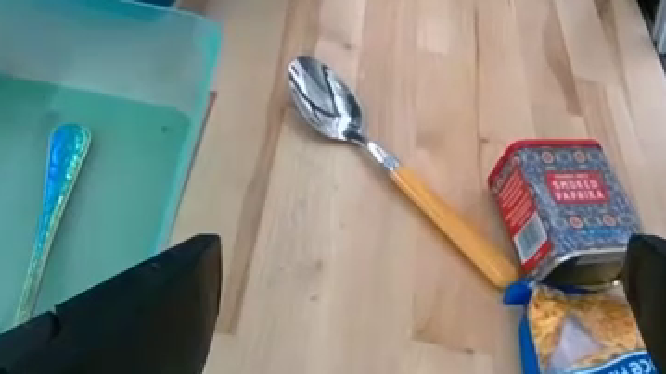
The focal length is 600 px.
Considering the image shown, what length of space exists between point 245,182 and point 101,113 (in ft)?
0.307

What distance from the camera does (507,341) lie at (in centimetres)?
31.9

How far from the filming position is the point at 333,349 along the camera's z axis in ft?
0.980

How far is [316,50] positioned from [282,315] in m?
0.202

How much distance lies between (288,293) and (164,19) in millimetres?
159

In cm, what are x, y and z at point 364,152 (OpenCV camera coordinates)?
(2.0, -2.2, 37.8)

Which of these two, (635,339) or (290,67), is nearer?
(635,339)

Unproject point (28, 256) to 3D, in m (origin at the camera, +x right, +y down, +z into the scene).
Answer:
(-0.144, 0.033, 0.297)

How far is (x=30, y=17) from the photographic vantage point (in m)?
0.338

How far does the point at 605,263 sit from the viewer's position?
1.061 feet

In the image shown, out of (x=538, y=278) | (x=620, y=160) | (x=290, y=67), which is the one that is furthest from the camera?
(x=620, y=160)

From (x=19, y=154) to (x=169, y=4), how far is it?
14.9 cm

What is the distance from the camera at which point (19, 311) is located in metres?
0.276

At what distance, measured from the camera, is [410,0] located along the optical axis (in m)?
0.489

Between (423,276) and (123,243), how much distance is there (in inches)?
6.23

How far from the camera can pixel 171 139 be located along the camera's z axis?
35.3 cm

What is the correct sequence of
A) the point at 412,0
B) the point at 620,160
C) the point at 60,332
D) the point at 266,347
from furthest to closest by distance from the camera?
the point at 412,0, the point at 620,160, the point at 266,347, the point at 60,332

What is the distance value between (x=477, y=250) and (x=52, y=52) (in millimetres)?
271

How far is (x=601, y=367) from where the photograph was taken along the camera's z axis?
284 mm

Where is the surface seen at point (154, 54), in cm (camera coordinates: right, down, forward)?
(-10.0, -7.5, 34.3)

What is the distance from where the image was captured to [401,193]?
36.5 centimetres

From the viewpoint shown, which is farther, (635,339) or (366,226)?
(366,226)

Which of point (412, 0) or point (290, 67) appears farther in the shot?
point (412, 0)
